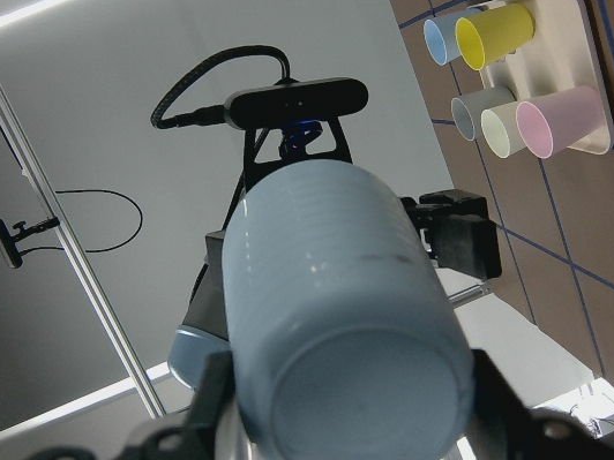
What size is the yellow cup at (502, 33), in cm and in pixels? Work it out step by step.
Actual size ≈ 10.4 cm
Edges: (458, 48), (532, 23)
Size in the image = √((532 − 458)² + (48 − 23)²) = 78 px
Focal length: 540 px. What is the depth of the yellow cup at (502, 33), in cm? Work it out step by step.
Depth = focal length × actual size / size in the image = 540 × 10.4 / 78 = 72.0 cm
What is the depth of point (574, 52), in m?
0.672
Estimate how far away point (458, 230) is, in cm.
21.5
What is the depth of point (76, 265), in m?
1.290
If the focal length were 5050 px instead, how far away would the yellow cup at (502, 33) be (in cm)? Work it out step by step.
Depth = focal length × actual size / size in the image = 5050 × 10.4 / 78 = 673.3 cm
